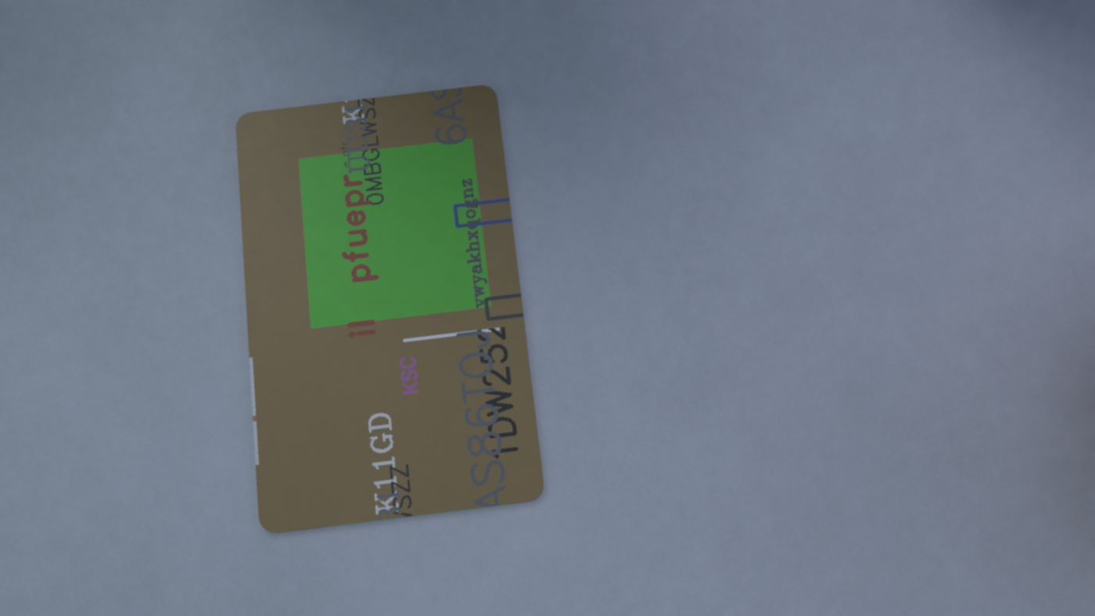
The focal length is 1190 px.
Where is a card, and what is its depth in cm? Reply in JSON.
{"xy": [384, 311], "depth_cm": 23.4}
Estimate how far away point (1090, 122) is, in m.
0.24
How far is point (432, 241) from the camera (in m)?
0.24
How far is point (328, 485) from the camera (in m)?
0.23
